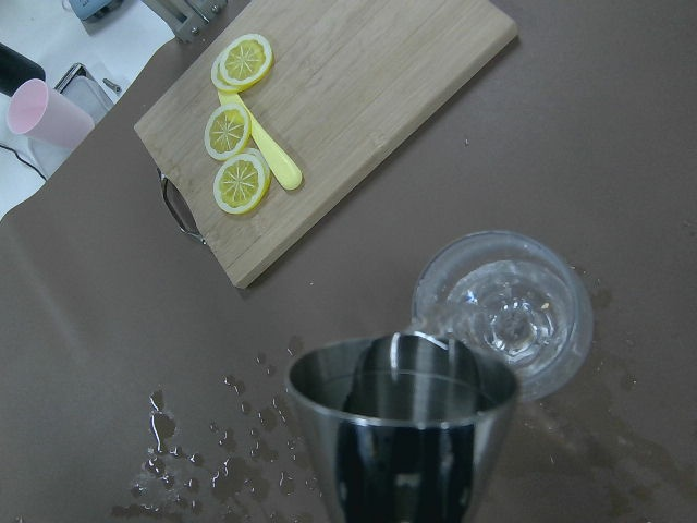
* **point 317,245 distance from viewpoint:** 18 inches
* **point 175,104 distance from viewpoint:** 21 inches
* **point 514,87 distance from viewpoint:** 16 inches
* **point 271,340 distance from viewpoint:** 18 inches
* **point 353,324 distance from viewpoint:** 17 inches
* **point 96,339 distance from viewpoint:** 21 inches
